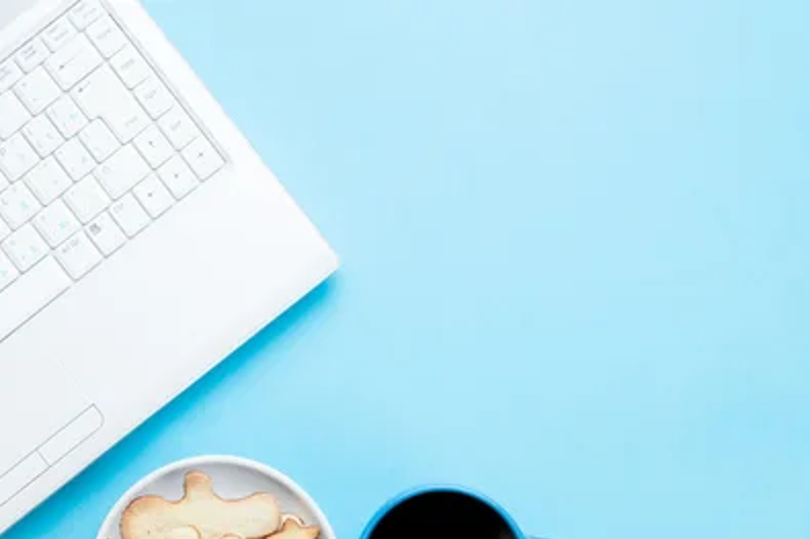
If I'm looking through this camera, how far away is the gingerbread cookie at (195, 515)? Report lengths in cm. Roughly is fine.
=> 82
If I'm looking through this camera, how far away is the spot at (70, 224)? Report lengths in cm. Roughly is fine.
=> 81
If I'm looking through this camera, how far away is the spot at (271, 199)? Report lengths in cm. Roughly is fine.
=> 82
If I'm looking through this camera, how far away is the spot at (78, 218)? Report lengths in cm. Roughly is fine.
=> 81
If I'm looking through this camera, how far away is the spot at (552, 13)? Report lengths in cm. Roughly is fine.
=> 87
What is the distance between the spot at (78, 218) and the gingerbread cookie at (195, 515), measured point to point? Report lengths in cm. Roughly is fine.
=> 14
